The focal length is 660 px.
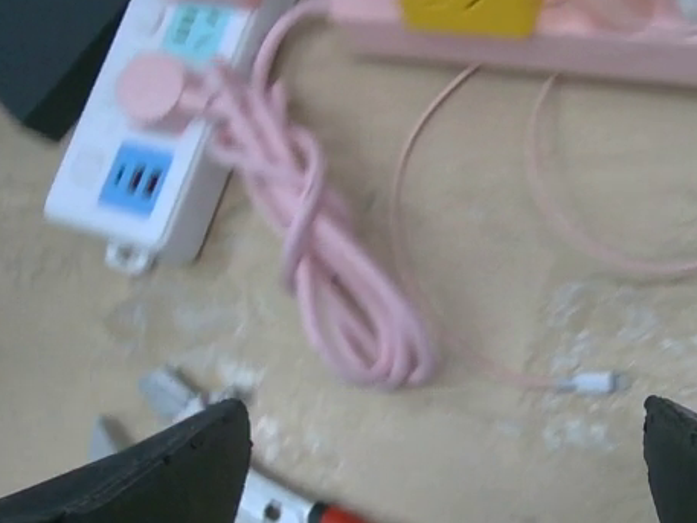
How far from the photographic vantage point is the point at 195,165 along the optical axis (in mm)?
336

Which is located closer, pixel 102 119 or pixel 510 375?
pixel 510 375

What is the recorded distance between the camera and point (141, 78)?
0.339 metres

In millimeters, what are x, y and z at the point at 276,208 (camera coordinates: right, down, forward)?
(-29, -23, 299)

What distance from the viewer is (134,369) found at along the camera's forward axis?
0.354 m

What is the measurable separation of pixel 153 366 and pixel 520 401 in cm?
18.7

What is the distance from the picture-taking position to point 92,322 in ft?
1.220

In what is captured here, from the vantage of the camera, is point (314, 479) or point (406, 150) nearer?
point (314, 479)

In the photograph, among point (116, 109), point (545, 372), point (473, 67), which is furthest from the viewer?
point (116, 109)

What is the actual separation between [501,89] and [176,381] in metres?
0.212

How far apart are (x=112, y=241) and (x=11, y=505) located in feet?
1.003

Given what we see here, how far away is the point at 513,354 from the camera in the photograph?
28.0 centimetres

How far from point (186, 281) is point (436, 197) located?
0.449 ft

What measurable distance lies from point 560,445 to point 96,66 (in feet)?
1.054

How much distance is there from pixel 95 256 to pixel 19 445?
106mm

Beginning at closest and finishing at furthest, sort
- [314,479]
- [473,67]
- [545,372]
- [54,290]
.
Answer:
1. [545,372]
2. [314,479]
3. [473,67]
4. [54,290]

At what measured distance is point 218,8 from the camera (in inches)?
13.97

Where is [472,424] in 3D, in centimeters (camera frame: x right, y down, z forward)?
(5.4, 7.1, 27.9)

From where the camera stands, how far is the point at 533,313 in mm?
281

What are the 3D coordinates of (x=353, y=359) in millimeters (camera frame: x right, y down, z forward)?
(3, 42, 286)

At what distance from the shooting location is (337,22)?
32.3 centimetres

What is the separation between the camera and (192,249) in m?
0.348

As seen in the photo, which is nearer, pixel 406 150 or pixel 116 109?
pixel 406 150
